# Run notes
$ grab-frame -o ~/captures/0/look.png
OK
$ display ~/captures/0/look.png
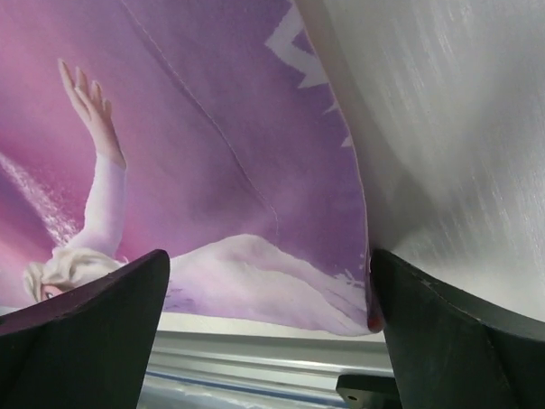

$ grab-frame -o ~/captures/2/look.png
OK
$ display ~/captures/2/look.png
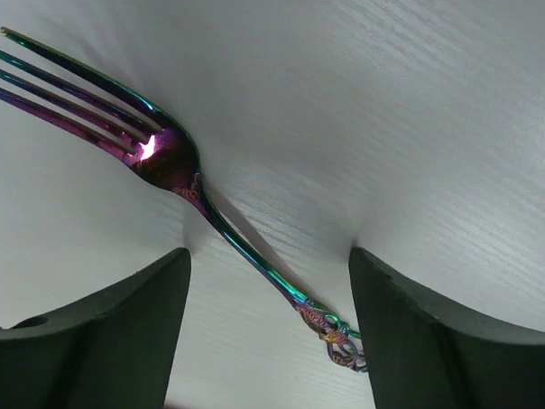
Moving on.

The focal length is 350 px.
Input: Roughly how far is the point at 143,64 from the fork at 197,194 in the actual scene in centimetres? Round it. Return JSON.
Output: {"answer_cm": 5}
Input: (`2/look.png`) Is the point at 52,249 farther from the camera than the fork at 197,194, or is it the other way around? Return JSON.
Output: {"answer": "point at 52,249"}
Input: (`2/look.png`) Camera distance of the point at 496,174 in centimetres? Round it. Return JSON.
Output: {"answer_cm": 13}
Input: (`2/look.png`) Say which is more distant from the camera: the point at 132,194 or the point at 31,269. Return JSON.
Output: {"answer": "point at 31,269"}
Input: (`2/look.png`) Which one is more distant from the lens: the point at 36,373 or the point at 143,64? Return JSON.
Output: {"answer": "point at 143,64"}
